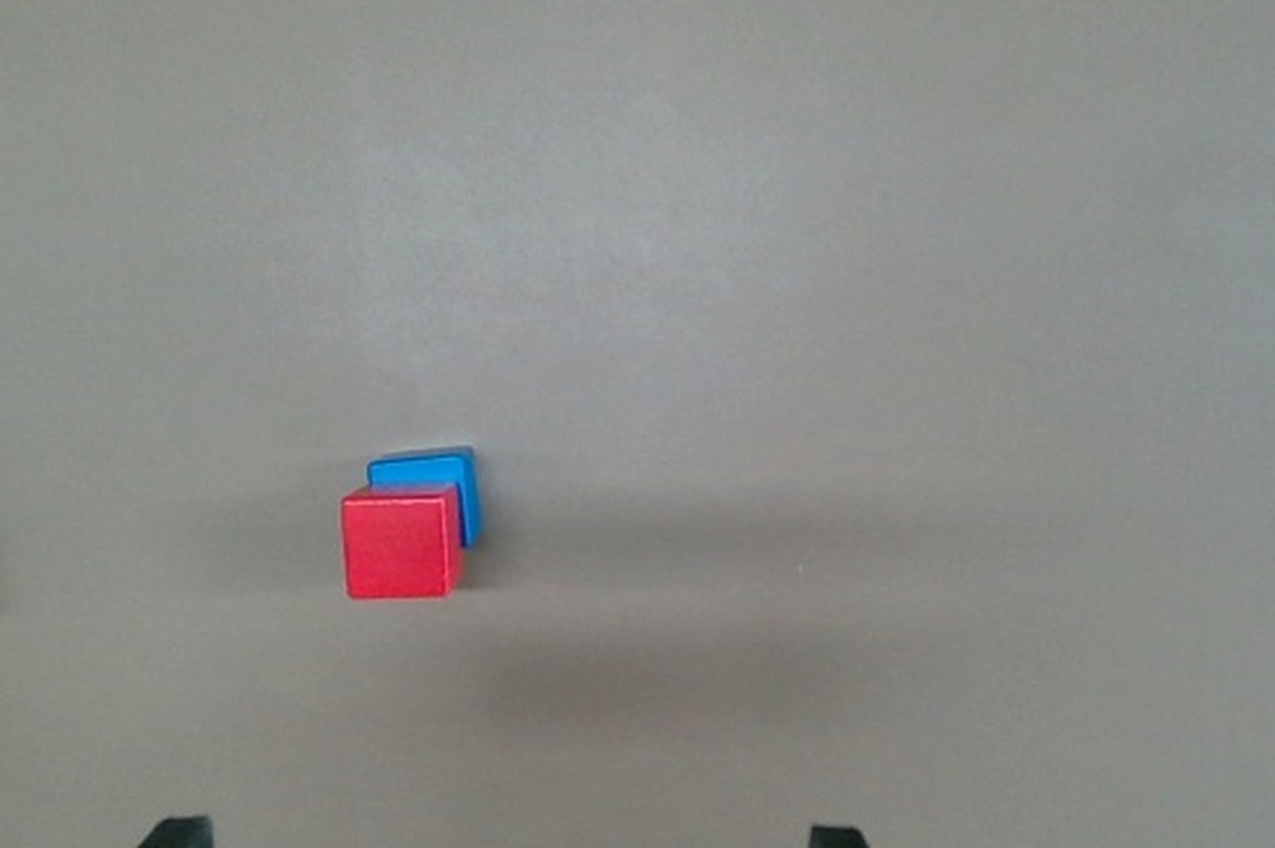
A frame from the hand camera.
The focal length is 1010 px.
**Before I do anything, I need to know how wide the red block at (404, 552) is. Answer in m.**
0.054 m.

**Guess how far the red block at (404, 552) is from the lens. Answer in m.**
0.473 m.

